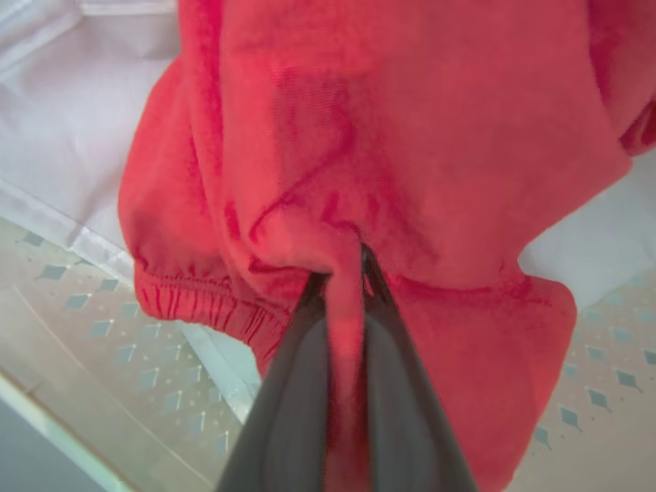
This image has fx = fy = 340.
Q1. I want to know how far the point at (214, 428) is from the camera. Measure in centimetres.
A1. 13.1

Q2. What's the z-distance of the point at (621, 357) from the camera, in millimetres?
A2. 127

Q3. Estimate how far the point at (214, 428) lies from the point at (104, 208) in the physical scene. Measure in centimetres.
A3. 9.2

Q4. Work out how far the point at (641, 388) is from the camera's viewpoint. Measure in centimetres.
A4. 11.5

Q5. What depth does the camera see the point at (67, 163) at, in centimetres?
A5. 10.7

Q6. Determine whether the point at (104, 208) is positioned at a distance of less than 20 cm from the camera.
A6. yes

